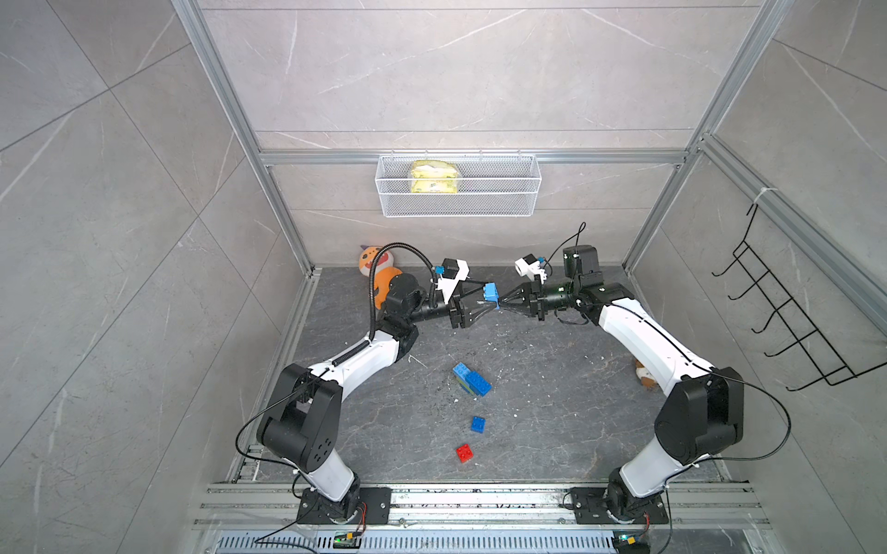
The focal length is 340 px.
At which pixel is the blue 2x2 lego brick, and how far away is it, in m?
(478, 424), 0.850 m
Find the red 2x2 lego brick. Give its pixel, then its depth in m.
(464, 452), 0.812 m
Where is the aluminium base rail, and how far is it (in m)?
(218, 506), 0.771 m
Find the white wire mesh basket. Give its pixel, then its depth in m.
(426, 186), 0.883 m
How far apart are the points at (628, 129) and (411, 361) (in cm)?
87.3
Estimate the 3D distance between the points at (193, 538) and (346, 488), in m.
0.40
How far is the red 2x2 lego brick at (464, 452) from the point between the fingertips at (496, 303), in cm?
37.3
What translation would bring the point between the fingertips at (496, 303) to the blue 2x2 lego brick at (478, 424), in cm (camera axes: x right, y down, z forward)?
-3.2, 30.9, 10.0
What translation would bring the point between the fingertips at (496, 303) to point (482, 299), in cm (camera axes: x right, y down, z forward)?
-3.6, -1.0, -4.6
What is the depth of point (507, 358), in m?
0.99
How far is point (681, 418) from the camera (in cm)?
45.8
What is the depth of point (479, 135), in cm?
90.0
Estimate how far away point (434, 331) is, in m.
1.05
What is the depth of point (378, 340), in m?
0.62
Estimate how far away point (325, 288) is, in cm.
117.3
